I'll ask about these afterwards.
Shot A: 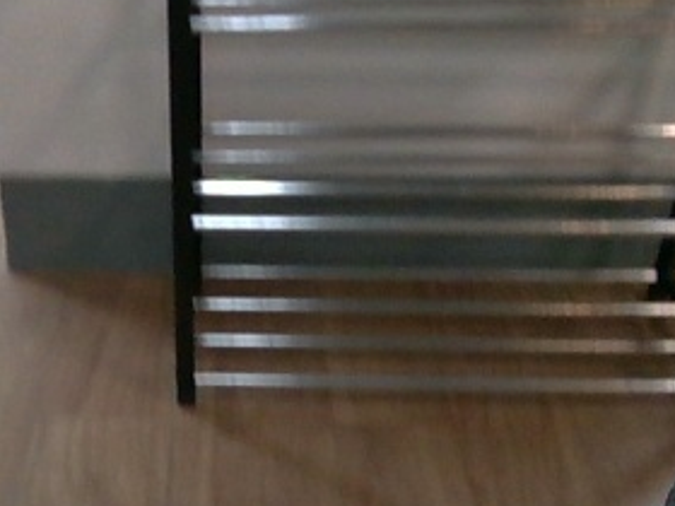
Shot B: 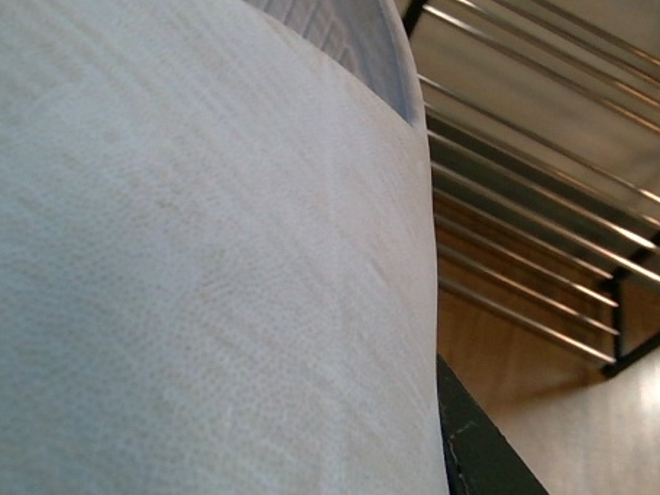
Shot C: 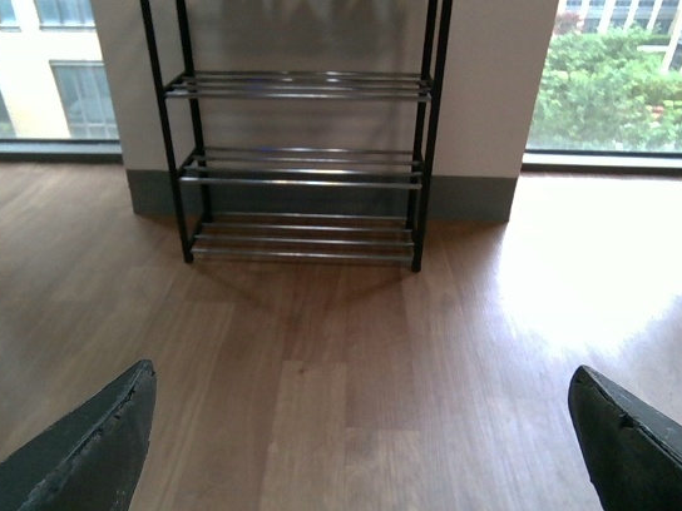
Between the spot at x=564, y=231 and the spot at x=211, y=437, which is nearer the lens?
Should be the spot at x=211, y=437.
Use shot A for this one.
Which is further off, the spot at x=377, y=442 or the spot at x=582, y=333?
I'd go with the spot at x=582, y=333.
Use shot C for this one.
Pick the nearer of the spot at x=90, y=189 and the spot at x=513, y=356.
I'd say the spot at x=513, y=356.
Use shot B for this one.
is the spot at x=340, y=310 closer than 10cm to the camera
yes
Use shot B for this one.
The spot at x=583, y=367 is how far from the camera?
76.9cm.
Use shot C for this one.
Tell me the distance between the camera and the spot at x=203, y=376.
78.9cm from the camera.
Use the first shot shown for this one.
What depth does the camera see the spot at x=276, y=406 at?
About 87.0cm.
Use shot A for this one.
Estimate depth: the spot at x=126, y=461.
Approximately 79.4cm.
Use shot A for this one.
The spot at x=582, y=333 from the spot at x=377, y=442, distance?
27.6cm or so.
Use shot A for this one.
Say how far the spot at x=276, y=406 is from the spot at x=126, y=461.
Estimated: 14.8cm.
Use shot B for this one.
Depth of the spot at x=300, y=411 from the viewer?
The depth is 6.1cm.
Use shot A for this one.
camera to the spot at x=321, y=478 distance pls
I'd say 80.0cm.
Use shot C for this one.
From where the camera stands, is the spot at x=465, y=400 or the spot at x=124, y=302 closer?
The spot at x=465, y=400, I think.
